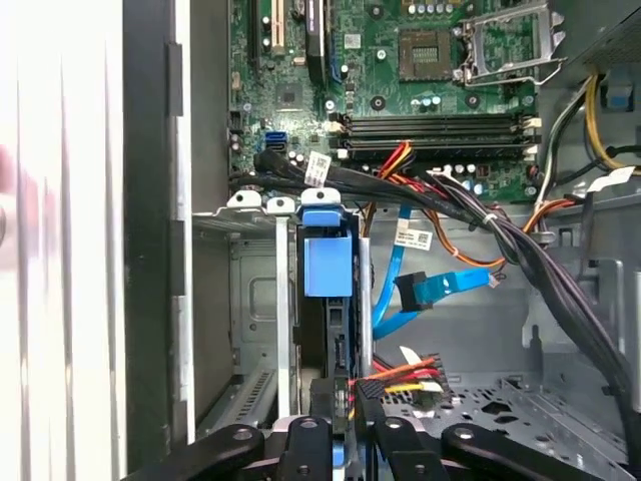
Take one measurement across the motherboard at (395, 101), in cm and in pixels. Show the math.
Actual size ~ 24.4 cm
Edge pixels: (230, 101), (536, 101)
Size in the image = 536 - 230 = 306 px
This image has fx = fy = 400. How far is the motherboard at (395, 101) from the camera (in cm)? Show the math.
Distance from the camera = focal length * actual size / size in the image = 400 * 24.4 / 306 = 31.9 cm
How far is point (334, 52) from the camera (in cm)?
31.0
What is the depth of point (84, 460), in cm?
34.5
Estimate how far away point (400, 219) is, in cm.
27.4
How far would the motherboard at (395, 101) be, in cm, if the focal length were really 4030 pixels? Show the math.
Distance from the camera = focal length * actual size / size in the image = 4030 * 24.4 / 306 = 321.3 cm
